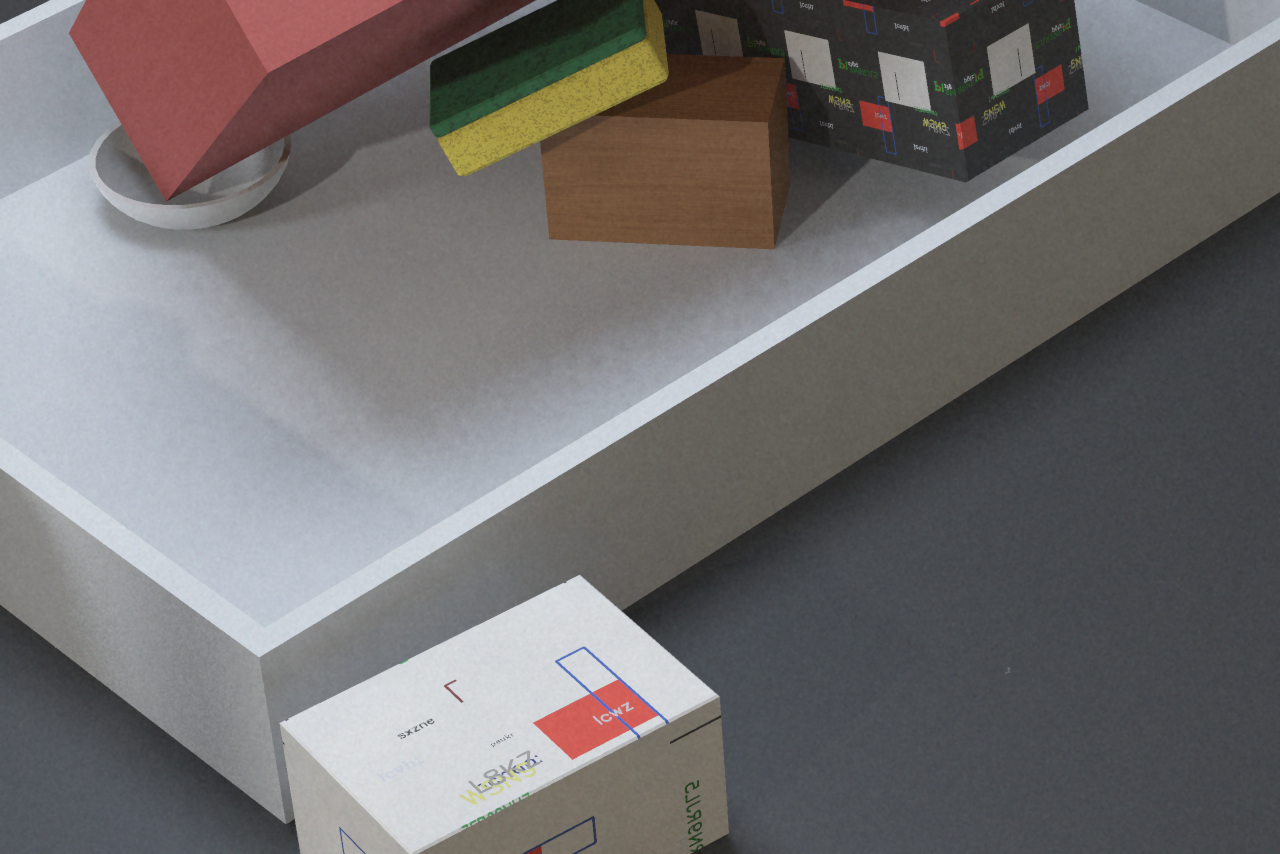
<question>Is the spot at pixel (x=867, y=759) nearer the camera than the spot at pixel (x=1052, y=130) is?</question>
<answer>yes</answer>
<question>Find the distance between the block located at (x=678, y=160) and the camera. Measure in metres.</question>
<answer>about 1.55 meters</answer>
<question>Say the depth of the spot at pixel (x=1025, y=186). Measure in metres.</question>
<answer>about 1.47 meters</answer>
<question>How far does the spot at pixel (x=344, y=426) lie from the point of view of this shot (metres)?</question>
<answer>about 1.49 meters</answer>
